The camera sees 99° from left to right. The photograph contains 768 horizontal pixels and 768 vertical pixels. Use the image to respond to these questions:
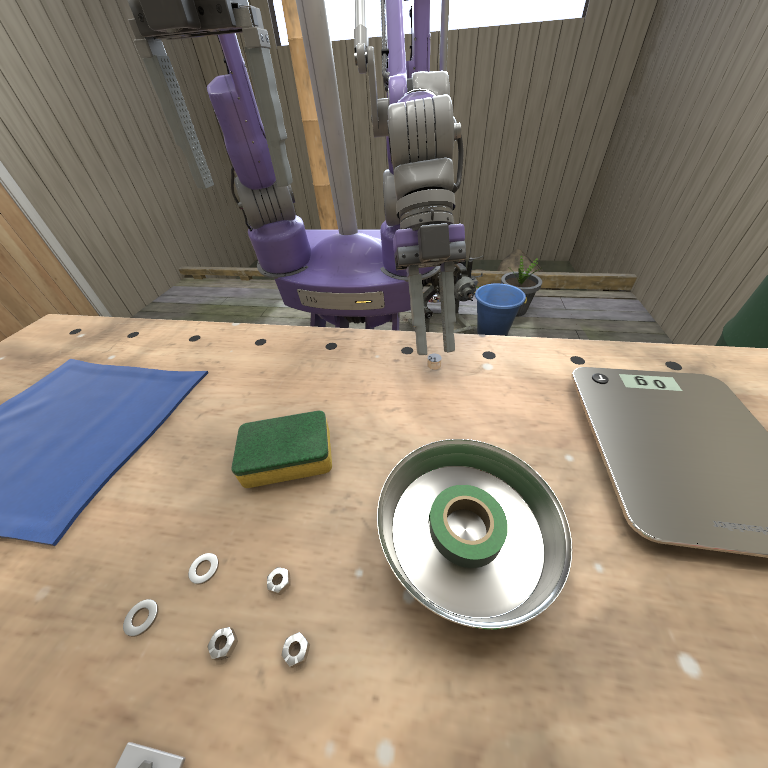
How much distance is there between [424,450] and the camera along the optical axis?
31.0 cm

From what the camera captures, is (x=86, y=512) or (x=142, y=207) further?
(x=142, y=207)

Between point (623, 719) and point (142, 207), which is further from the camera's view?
point (142, 207)

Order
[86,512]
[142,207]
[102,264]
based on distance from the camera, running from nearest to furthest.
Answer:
[86,512] < [102,264] < [142,207]

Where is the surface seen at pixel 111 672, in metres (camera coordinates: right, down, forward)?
(-0.196, 0.207, 0.232)

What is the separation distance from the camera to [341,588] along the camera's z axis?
26.3 cm

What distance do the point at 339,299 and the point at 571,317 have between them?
1841mm

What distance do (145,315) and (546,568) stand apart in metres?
2.961

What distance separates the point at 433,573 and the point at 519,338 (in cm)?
36.9

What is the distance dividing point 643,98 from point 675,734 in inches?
139.69

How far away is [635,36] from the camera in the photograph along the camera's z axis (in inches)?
93.32

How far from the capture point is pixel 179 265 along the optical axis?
2819 millimetres

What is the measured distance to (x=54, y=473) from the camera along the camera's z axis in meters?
0.356

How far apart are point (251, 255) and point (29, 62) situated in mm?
2161

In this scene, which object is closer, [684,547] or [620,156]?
[684,547]

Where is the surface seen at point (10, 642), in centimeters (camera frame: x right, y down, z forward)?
(-28.7, 19.9, 24.8)

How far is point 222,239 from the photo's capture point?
333.9cm

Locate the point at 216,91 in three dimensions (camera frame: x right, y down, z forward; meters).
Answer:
(-0.309, -0.539, 0.596)

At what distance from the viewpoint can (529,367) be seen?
44.9 centimetres

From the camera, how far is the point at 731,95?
1.591m

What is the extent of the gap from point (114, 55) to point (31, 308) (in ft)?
5.941

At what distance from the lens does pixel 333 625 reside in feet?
0.806

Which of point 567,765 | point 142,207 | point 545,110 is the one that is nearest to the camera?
point 567,765
